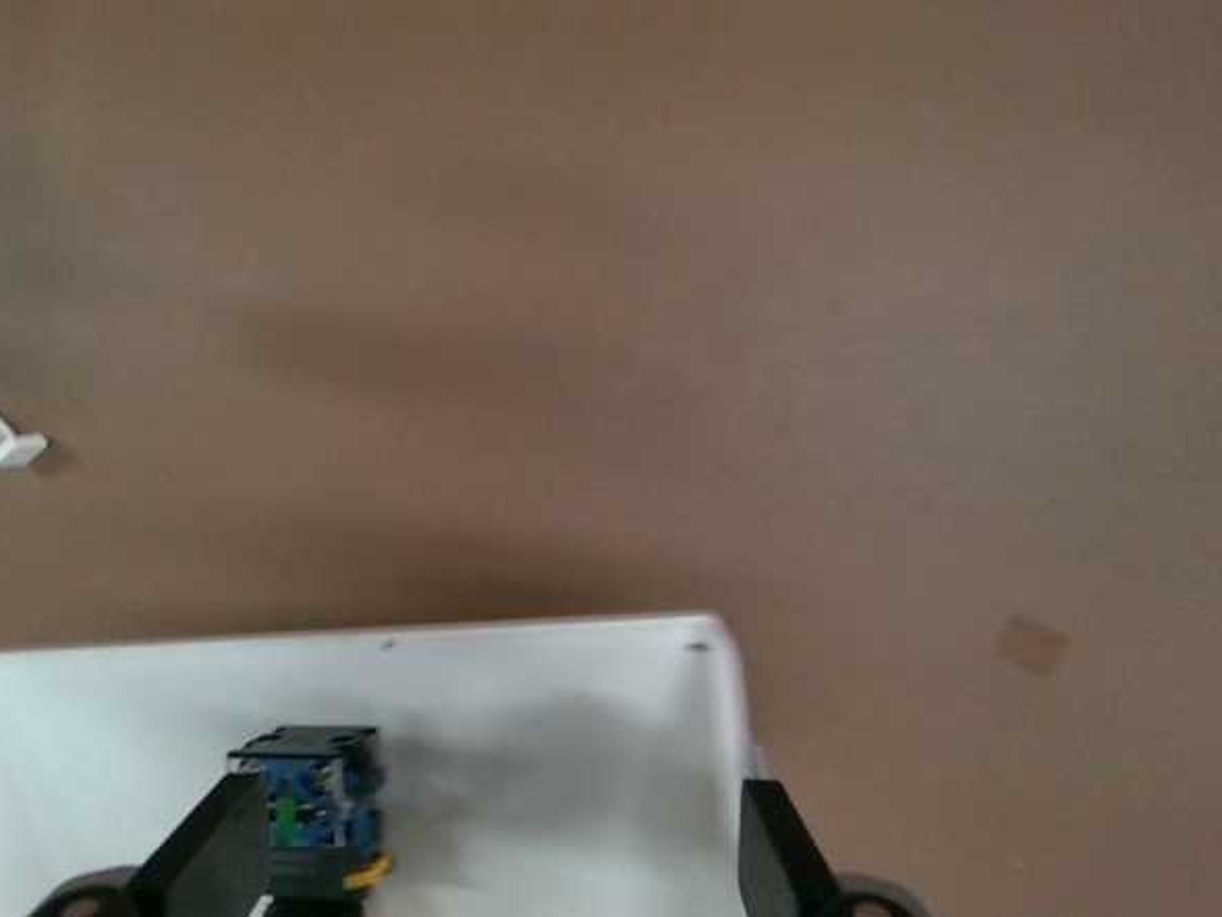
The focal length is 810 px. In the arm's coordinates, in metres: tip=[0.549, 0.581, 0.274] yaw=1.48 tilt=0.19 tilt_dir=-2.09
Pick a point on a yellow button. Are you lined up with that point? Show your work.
Yellow button: pixel (370, 872)
Where the gripper would land: (566, 696)
Gap right in the picture ≈ -0.058 m
Gap up in the picture ≈ -0.053 m
Picture right, in the arm's axes = (cos(yaw), sin(yaw)) = (cos(1.48), sin(1.48)) = (0.091, 0.996)
Picture up, in the arm's axes = (-sin(yaw), cos(yaw)) = (-0.996, 0.091)
Move = gap right × picture right + gap up × picture up = -0.058 × (0.091, 0.996) + (-0.053) × (-0.996, 0.091) = (0.048, -0.063) m
New position = tip + move = (0.549, 0.581) + (0.048, -0.063) = (0.597, 0.518) m
Length of the move = √(0.048² + (-0.063)²) = 0.079 m
Lined up (within 0.02 m)? 0.079 ≥ 0.02, so no
